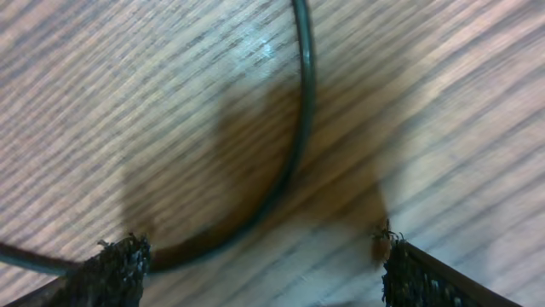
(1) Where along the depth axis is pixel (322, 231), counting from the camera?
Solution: 10.0 centimeters
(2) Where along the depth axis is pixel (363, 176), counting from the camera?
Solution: 9.6 centimeters
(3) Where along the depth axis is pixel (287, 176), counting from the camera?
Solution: 9.7 centimeters
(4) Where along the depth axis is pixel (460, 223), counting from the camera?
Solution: 9.6 centimeters
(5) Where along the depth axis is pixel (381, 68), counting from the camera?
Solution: 8.9 centimeters
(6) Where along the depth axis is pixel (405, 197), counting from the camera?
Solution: 9.6 centimeters
